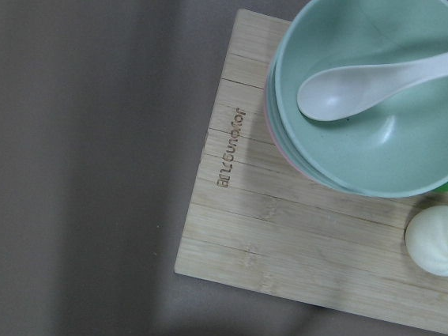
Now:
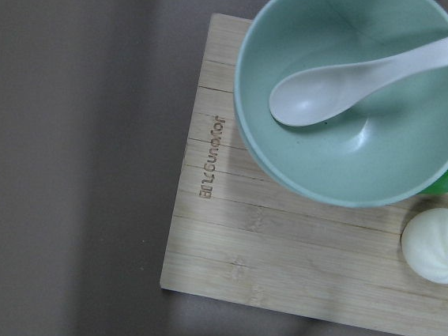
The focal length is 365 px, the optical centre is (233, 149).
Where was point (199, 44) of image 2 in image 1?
[223, 38]
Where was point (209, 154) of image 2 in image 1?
[229, 145]
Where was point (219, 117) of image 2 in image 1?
[240, 109]
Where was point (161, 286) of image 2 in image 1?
[175, 271]
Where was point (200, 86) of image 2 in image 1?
[223, 78]
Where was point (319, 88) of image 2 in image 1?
[345, 86]
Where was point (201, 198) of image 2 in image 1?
[219, 187]
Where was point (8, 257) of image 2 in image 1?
[21, 237]
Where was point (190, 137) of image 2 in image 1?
[211, 127]
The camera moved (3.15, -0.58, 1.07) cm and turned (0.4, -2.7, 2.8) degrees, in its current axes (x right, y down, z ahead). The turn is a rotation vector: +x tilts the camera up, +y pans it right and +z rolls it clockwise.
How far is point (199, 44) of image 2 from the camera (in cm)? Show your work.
Same point in image 1: (223, 38)
Lens distortion: small
Corrected for the turn = (223, 38) rotated by (-0.4, 2.7, -2.8) degrees = (235, 41)
Parallax in x = 235 - 199 = 36 px
Pixels from centre = 235 - 233 = 2 px
Depth = (focal length · move right - pixels from centre · move ahead) / parallax = (365 · 3.15 - 2 · 1.07) / 36 = (1149.75 - 2.14) / 36 = 1147.61 / 36 = 31.9 cm
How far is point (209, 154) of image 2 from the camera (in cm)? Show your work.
Same point in image 1: (229, 145)
Lens distortion: small
Corrected for the turn = (229, 145) rotated by (-0.4, 2.7, -2.8) degrees = (246, 147)
Parallax in x = 246 - 209 = 37 px
Pixels from centre = 246 - 233 = 13 px
Depth = (focal length · move right - pixels from centre · move ahead) / parallax = (365 · 3.15 - 13 · 1.07) / 37 = (1149.75 - 13.91) / 37 = 1135.84 / 37 = 30.7 cm
